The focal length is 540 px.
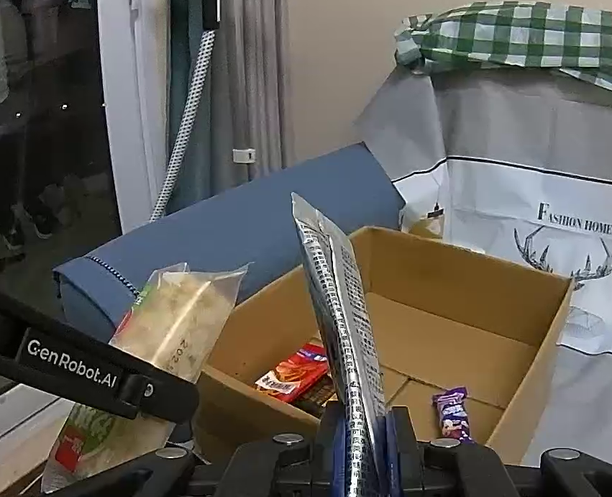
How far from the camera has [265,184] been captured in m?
0.769

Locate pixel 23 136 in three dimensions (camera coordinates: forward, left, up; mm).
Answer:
(1533, 911, 369)

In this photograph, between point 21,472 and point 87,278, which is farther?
point 21,472

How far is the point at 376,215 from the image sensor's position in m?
0.801

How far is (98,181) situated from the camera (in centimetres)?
150.9

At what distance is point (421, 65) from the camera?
87.7 cm

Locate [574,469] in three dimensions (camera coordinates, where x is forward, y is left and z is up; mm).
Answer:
(77, -45, -37)

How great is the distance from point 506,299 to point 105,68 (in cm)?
106.7

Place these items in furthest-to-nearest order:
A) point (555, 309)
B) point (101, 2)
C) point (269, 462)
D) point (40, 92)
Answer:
point (40, 92) → point (101, 2) → point (555, 309) → point (269, 462)

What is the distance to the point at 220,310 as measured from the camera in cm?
23.9

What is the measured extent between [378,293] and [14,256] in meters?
1.359

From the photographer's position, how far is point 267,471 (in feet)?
0.273

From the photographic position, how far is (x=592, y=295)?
72.4 centimetres

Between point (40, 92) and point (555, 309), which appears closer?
point (555, 309)

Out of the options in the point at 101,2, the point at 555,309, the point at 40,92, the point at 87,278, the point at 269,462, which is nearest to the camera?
the point at 269,462

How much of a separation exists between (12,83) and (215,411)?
4.839 feet

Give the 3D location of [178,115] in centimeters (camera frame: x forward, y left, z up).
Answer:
(115.6, 28.7, 29.7)

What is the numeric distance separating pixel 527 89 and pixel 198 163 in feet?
2.224

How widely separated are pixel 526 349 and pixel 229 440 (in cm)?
36.9

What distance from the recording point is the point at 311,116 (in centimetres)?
132.5

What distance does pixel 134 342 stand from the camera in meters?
0.225

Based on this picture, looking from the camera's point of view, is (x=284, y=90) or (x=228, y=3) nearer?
(x=228, y=3)

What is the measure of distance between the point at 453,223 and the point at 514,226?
0.108m
